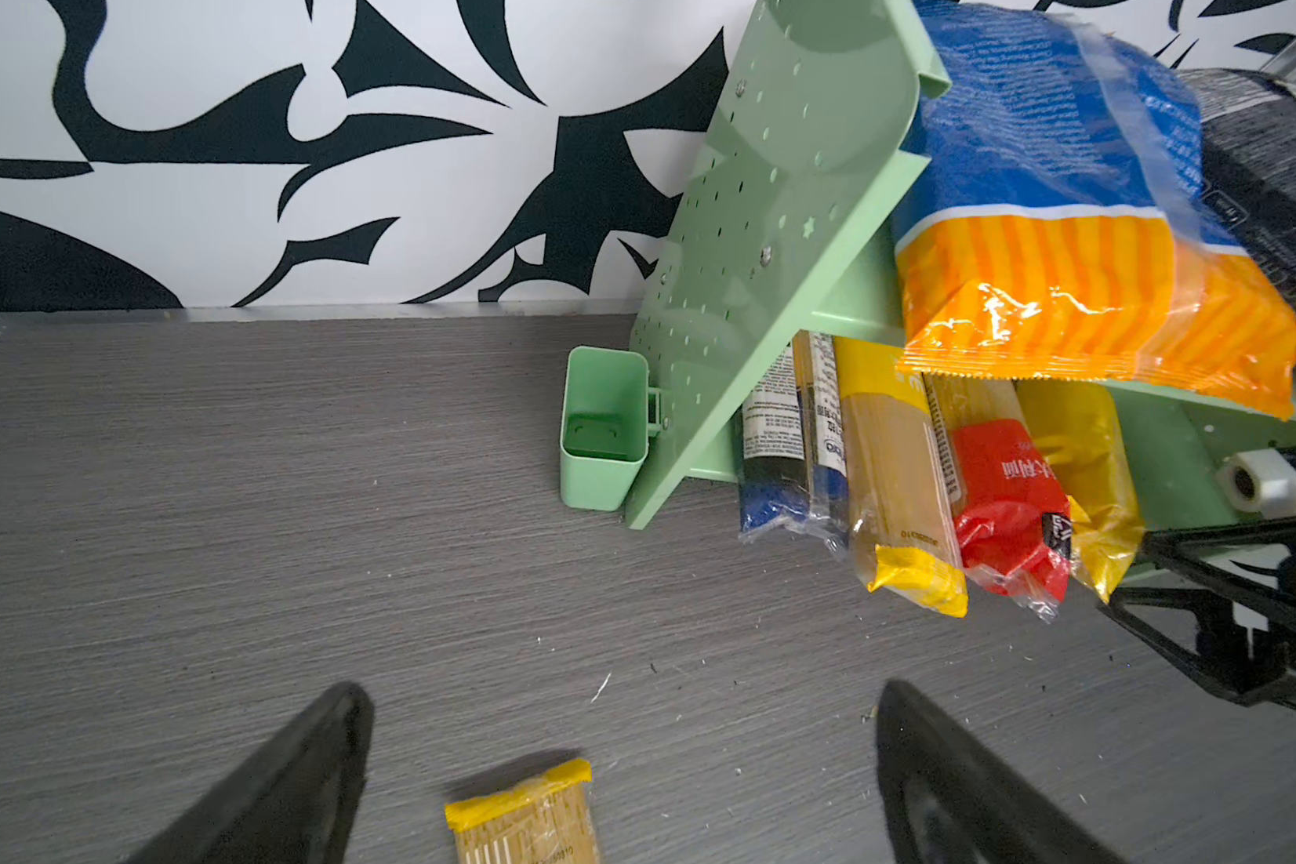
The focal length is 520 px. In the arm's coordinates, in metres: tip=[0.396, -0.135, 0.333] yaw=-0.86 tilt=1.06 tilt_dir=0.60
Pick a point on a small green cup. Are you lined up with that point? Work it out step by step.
Small green cup: at (609, 418)
Going straight down, the gripper lands at: (516, 769)
Error right in the picture: about 0.057 m
Error up in the picture: about 0.248 m
Picture right, in the arm's axes = (cos(yaw), sin(yaw)) = (cos(-0.86), sin(-0.86)) = (0.652, -0.758)
Picture up, in the arm's axes = (-sin(yaw), cos(yaw)) = (0.758, 0.652)
Move = error right * picture right + error up * picture up = 0.057 * (0.652, -0.758) + 0.248 * (0.758, 0.652) = (0.225, 0.118) m
Goal = tip + move = (0.396, -0.135) + (0.225, 0.118) = (0.621, -0.017) m
Length of the move = sqrt(0.225^2 + 0.118^2) = 0.254 m
Lined up (within 0.02 m)? 0.254 >= 0.02, so no
